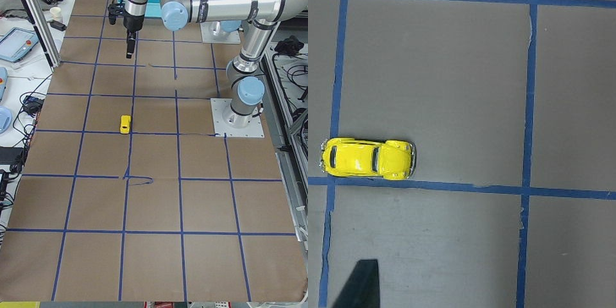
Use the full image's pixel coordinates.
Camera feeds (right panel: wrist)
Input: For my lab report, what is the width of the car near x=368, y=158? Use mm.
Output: My estimate is 42 mm.
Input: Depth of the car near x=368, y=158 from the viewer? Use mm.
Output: About 453 mm from the camera.
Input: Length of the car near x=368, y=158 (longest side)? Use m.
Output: I'd guess 0.110 m.
